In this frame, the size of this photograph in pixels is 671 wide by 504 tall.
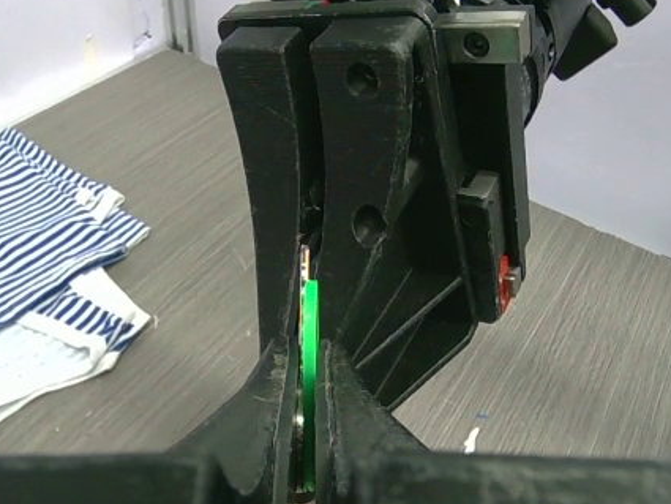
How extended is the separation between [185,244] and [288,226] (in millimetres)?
392

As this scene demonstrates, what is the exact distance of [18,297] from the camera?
0.456 metres

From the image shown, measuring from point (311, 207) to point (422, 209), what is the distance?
0.095 feet

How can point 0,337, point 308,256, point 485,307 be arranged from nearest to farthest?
point 308,256 → point 485,307 → point 0,337

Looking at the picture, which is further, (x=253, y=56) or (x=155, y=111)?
(x=155, y=111)

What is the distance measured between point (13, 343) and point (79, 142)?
0.866 ft

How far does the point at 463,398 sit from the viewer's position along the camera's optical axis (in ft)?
1.440

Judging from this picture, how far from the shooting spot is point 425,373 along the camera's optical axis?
18.3cm

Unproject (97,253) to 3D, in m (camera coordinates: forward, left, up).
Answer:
(0.488, 0.191, -0.001)

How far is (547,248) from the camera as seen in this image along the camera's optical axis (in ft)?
1.849

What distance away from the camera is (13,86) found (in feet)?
2.146

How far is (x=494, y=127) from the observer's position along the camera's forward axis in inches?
6.12

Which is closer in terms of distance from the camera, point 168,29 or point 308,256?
point 308,256

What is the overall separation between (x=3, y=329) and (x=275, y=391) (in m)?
0.411

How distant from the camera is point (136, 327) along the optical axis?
17.67 inches

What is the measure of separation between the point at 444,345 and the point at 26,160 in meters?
0.520

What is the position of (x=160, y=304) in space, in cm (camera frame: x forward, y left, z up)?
(48.1, 13.8, -4.1)

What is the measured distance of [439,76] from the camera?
0.139 metres

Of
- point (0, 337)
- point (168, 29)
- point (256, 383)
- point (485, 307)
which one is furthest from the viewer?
point (168, 29)

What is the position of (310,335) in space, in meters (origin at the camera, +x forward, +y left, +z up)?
(0.123, 0.005, -0.017)

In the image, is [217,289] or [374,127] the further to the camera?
[217,289]

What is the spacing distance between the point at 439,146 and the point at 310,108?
3.2cm

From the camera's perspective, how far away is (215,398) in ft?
1.385
